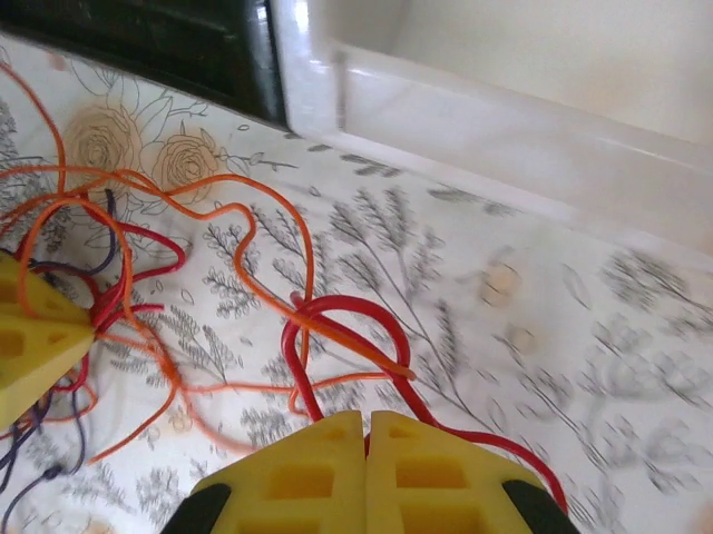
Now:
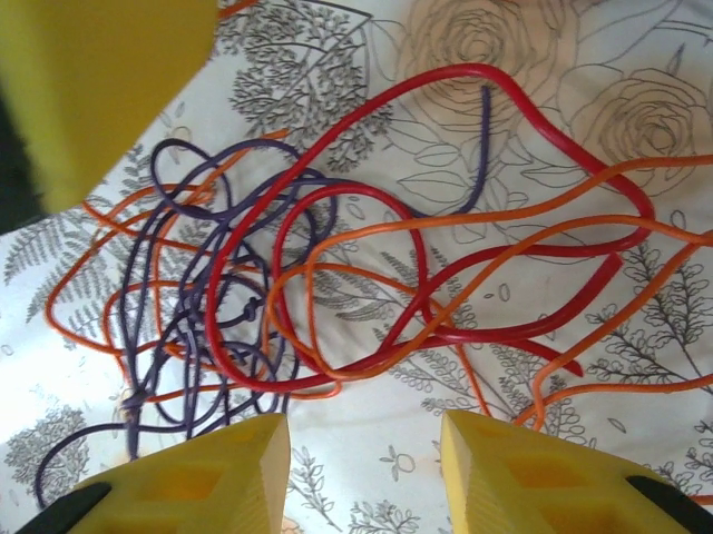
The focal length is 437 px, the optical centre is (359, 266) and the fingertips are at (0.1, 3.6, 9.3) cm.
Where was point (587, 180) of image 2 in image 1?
[167, 205]
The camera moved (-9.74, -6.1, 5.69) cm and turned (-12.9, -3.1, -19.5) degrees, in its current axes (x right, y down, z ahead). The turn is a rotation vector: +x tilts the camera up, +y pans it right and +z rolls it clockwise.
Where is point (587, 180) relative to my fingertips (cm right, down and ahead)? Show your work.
Same point in image 1: (167, 205)
Lens distortion: small
Corrected for the turn = (167, 205) rotated by (12.9, 3.1, 19.5) degrees = (231, 42)
Disparity in x = 231 - 587 = -356 px
Pixels from centre = 231 - 359 = -128 px
Depth = (focal length × move right - pixels from centre × move ahead) / disparity = (437 × (-9.74) - (-128) × 5.69) / (-356) = (-4256.38 - (-728.32)) / (-356) = -3528.06 / (-356) = 9.9 cm
Right of the camera = (x - centre x) × depth / focal length = (587 - 359) × 9.9 / 437 = 5.2 cm
Down from the camera = (y - centre y) × depth / focal length = (180 - 266) × 9.9 / 437 = -1.9 cm
Offset = (right, down, depth) - fingertips = (5.2, -1.9, 9.9) - (0.1, 3.6, 9.3) = (5.1, -5.5, 0.6) cm
Between the fingers? no
